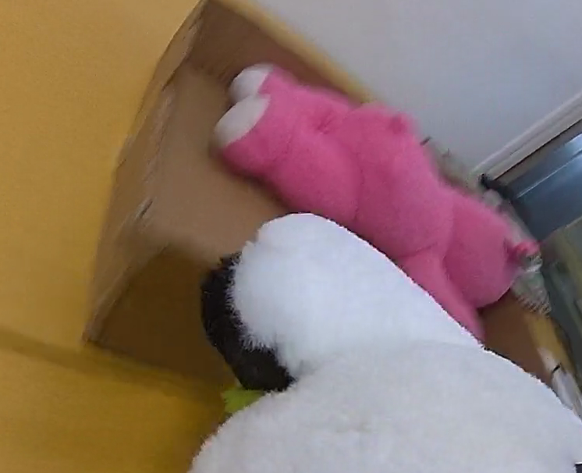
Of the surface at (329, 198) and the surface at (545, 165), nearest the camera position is the surface at (329, 198).
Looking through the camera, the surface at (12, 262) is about 22.7cm away.
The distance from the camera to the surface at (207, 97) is 43.9cm.
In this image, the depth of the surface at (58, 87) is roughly 33.3cm.
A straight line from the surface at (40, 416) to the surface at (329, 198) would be 26.8cm long.
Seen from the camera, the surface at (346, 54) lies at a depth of 91.1cm.
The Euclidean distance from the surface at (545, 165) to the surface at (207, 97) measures 95.8cm.
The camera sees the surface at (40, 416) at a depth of 19.4cm.
